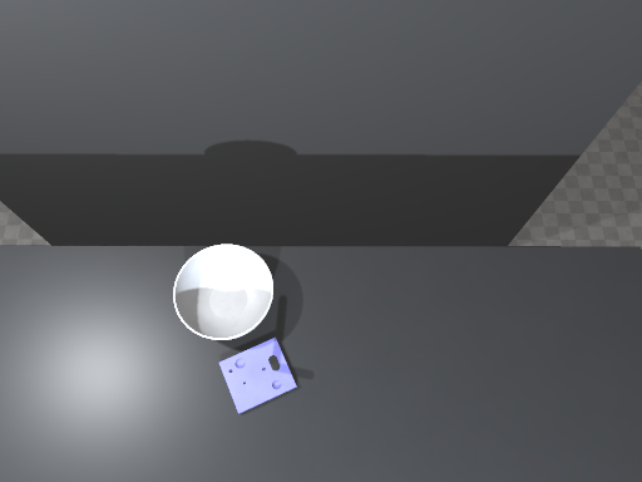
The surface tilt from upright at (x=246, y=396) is 90°.
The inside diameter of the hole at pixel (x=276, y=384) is 0.6 in.
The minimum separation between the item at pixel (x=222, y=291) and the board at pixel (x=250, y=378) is 1.2 in.
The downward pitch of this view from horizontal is 67°.
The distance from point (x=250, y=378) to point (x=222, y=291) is 6.2 in.
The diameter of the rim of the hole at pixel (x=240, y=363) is 0.7 in.
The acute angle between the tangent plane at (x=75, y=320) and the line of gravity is 90°.
